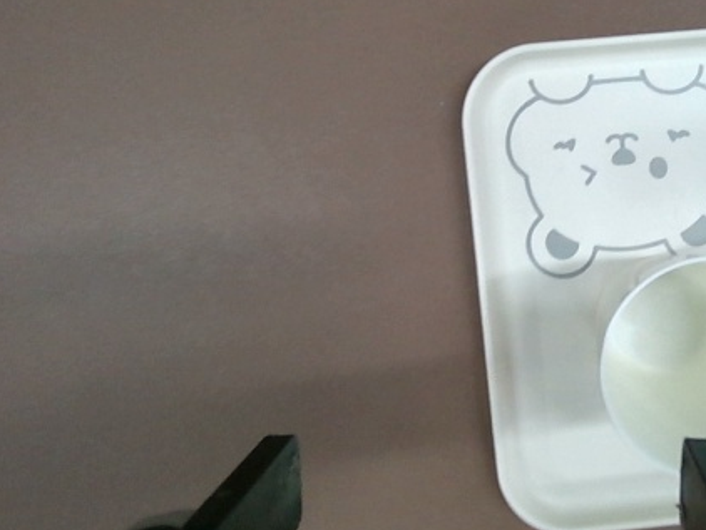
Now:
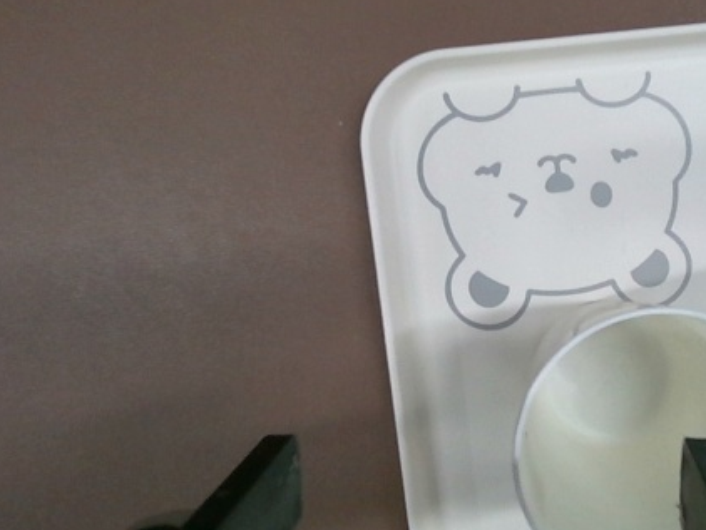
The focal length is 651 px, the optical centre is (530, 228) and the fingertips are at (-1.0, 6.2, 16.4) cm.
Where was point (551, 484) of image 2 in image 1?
[610, 406]
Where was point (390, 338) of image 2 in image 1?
[483, 283]
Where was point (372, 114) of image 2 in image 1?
[472, 97]
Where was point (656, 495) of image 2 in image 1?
[700, 413]
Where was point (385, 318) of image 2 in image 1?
[479, 267]
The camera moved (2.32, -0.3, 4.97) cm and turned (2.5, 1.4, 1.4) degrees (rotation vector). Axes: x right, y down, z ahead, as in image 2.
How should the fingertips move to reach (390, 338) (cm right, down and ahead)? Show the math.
Match in image 1: (483, 283)
Lens distortion: small
With the camera's turn undone = (483, 283) rotated by (-2.5, -1.4, -1.4) degrees = (468, 313)
Disparity in x = 468 - 390 = 78 px
Pixels from centre = 468 - 530 = -62 px
Depth = (focal length * move right - pixels from centre * move ahead) / disparity = (651 * 2.32 - (-62) * 4.97) / 78 = (1510.32 - (-308.14)) / 78 = 1818.46 / 78 = 23.3 cm
Right of the camera = (x - centre x) * depth / focal length = (390 - 530) * 23.3 / 651 = -5.0 cm
Down from the camera = (y - centre y) * depth / focal length = (338 - 228) * 23.3 / 651 = 3.9 cm
Offset = (right, down, depth) - fingertips = (-5.0, 3.9, 23.3) - (-1.0, 6.2, 16.4) = (-4.0, -2.3, 6.9) cm
Between the fingers? no
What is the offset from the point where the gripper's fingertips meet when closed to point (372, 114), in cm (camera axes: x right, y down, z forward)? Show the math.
Match in image 1: (472, 97)
Lens distortion: small
With the camera's turn undone = (472, 97) rotated by (-2.5, -1.4, -1.4) degrees = (454, 128)
Disparity in x = 454 - 372 = 82 px
Pixels from centre = 454 - 530 = -76 px
Depth = (focal length * move right - pixels from centre * move ahead) / disparity = (651 * 2.32 - (-76) * 4.97) / 82 = (1510.32 - (-377.72)) / 82 = 1888.04 / 82 = 23.0 cm
Right of the camera = (x - centre x) * depth / focal length = (372 - 530) * 23.0 / 651 = -5.6 cm
Down from the camera = (y - centre y) * depth / focal length = (114 - 228) * 23.0 / 651 = -4.0 cm
Offset = (right, down, depth) - fingertips = (-5.6, -4.0, 23.0) - (-1.0, 6.2, 16.4) = (-4.6, -10.2, 6.6) cm
Between the fingers? no
